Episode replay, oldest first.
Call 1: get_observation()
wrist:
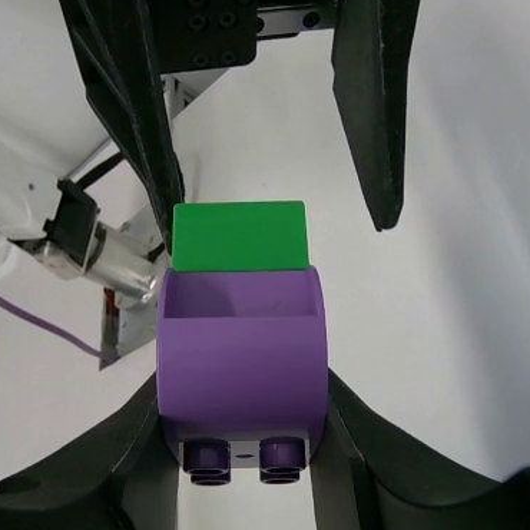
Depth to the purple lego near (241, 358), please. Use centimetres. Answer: 10.5 centimeters.
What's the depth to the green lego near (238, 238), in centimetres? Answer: 13.2 centimeters.
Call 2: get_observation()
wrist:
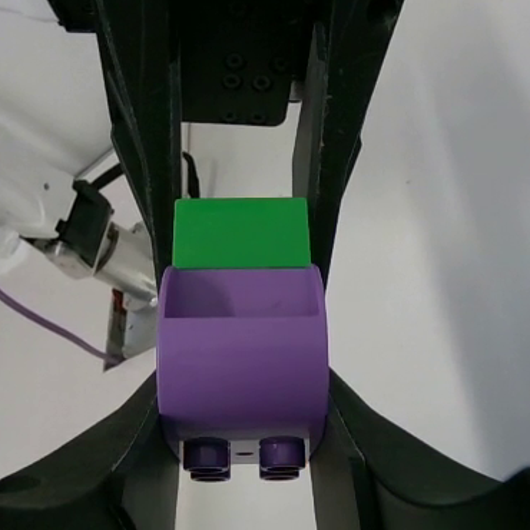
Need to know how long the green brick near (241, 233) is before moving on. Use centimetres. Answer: 3.1 centimeters.
